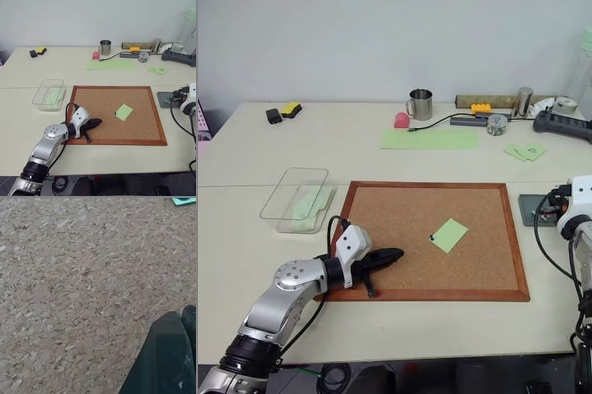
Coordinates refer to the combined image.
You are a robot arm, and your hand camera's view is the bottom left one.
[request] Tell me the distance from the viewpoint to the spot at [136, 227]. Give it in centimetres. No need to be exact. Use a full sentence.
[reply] The distance from the camera to the spot at [136, 227] is 14 cm.
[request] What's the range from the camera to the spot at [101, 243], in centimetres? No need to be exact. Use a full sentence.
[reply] The spot at [101, 243] has a depth from the camera of 13 cm.
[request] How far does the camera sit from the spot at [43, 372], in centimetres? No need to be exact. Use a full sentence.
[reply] Seen from the camera, the spot at [43, 372] lies at a depth of 10 cm.
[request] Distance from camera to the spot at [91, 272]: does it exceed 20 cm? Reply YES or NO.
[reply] NO
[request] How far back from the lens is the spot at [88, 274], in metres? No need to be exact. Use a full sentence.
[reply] The spot at [88, 274] sits 0.12 m from the camera.
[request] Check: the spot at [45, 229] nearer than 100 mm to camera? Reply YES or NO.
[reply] NO
